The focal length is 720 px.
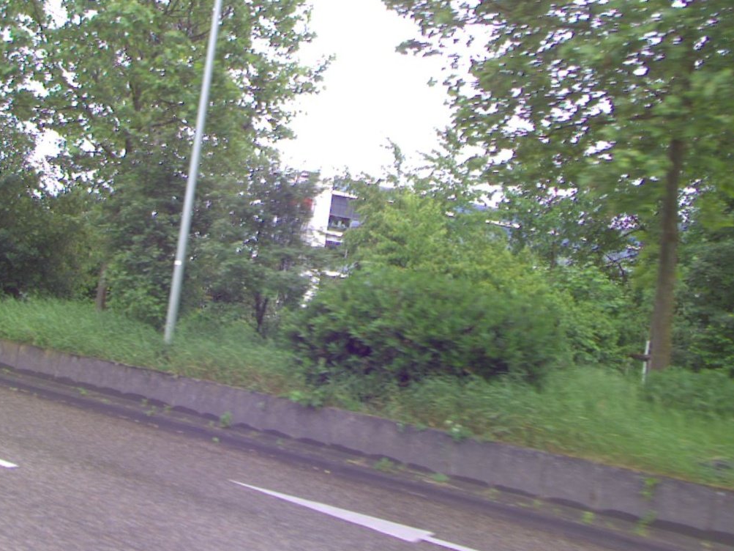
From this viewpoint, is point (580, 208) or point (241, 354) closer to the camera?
point (241, 354)

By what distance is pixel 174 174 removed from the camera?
1137 cm

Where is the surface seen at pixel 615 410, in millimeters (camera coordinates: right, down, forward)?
(2627, 1415, 8221)

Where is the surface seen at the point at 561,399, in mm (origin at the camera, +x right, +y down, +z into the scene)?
(2152, 1358, 8514)

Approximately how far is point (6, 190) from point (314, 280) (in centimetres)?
686

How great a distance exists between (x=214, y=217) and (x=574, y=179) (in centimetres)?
529

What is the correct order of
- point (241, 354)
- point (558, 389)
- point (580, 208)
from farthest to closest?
point (580, 208), point (241, 354), point (558, 389)

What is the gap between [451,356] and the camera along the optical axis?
28.5 ft

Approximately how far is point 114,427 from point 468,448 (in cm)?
432

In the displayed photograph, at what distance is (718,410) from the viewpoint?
8.78m

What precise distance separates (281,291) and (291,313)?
910 mm

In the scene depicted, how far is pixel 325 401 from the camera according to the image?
9109mm

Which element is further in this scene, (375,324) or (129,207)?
(129,207)

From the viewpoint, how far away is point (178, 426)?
9.35 metres

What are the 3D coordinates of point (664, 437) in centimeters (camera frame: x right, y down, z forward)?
(298, 160, 784)

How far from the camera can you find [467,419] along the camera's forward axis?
27.5 ft

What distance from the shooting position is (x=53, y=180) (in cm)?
1506

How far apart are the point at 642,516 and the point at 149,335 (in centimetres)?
711

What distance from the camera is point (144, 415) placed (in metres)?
9.62

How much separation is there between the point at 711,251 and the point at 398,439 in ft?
65.9

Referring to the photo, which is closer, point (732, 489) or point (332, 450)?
point (732, 489)

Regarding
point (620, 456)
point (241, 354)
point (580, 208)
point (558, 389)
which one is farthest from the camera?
point (580, 208)

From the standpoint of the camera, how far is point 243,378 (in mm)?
9678
